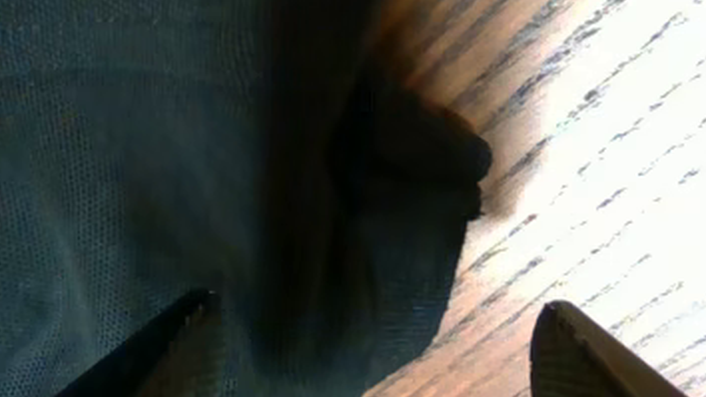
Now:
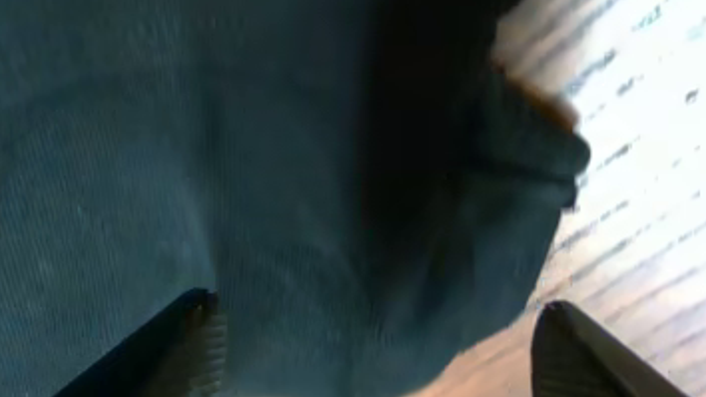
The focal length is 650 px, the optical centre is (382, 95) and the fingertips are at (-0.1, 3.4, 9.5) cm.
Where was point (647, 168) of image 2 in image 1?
[552, 177]
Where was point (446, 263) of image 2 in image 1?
[342, 287]
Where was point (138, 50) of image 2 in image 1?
out of view
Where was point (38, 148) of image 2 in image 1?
out of view
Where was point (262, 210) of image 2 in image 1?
[143, 241]
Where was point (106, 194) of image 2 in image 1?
out of view
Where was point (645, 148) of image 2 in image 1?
[548, 155]
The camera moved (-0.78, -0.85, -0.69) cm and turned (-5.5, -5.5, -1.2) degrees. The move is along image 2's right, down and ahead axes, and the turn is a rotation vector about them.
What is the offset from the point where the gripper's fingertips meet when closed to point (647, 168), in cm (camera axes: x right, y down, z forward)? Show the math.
Same point in image 1: (552, 177)
Lens distortion: small
Without the rotation = (552, 177) rotated by (5.5, 5.5, 1.2) degrees = (618, 120)
Shift in y = 120 - 168 = -48 px
Pixels from centre = 120 - 95 = 25 px
Depth = (focal length * move down - pixels from centre * move ahead) / shift = (650 * (-0.85) - 25 * (-0.69)) / (-48) = (-552.5 - (-17.25)) / (-48) = -535.25 / (-48) = 11.2 cm
Right of the camera = (x - centre x) * depth / focal length = (647 - 382) * 11.2 / 650 = 4.6 cm
Down from the camera = (y - centre y) * depth / focal length = (168 - 95) * 11.2 / 650 = 1.3 cm
Offset = (right, down, depth) - fingertips = (4.6, 1.3, 11.2) - (-0.1, 3.4, 9.5) = (4.7, -2.1, 1.7) cm
Between the fingers? no
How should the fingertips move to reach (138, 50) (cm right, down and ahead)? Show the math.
Same point in image 1: out of view, so can't triangulate
Depth by eye ≈ 11.3 cm
Right of the camera = (x - centre x) * depth / focal length = (138 - 382) * 11.3 / 650 = -4.2 cm
Down from the camera = (y - centre y) * depth / focal length = (50 - 95) * 11.3 / 650 = -0.8 cm
Offset = (right, down, depth) - fingertips = (-4.2, -0.8, 11.3) - (-0.1, 3.4, 9.5) = (-4.1, -4.2, 1.8) cm
Between the fingers? no
